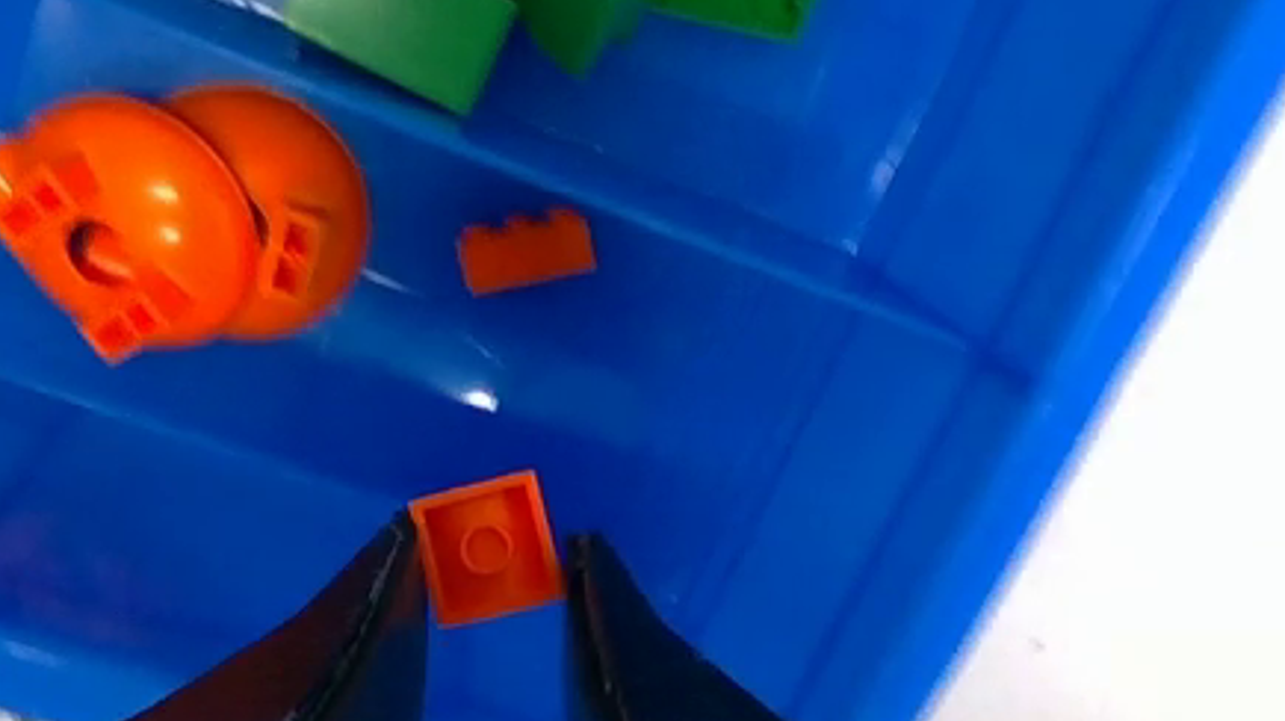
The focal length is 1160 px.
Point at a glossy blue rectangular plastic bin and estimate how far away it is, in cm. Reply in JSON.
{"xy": [1135, 84], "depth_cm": 15.4}
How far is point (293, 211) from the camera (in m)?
0.199
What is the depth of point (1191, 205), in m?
0.144
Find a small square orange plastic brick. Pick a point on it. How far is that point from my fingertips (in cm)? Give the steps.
Where the fingertips would meet: pixel (493, 549), depth ≈ 14.9 cm
Small square orange plastic brick: pixel (480, 548), depth ≈ 14.7 cm
Forward = object depth - fingertip depth = 14.7 - 14.9 = -0.2 cm
Right of the fingertips ≈ -0.2 cm
Down from the fingertips ≈ -0.1 cm
Total distance = √(forward² + right² + down²) = √((-0.2)² + (-0.2)² + (-0.1)²) = 0.3 cm
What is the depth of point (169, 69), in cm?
20.6
